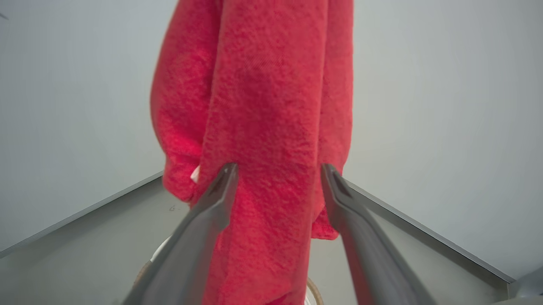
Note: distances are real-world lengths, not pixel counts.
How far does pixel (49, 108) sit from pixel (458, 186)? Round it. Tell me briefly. It comes to 87 cm.
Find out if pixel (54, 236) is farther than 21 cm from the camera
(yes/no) Yes.
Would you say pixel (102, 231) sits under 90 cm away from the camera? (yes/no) Yes.
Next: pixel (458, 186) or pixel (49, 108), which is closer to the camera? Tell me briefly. Pixel (49, 108).
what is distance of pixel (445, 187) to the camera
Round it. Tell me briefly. The camera is 50 cm from pixel (445, 187).
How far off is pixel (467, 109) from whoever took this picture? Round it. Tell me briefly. The camera is 41 cm from pixel (467, 109).
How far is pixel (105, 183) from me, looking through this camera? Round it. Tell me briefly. Pixel (105, 183) sits about 51 cm away.
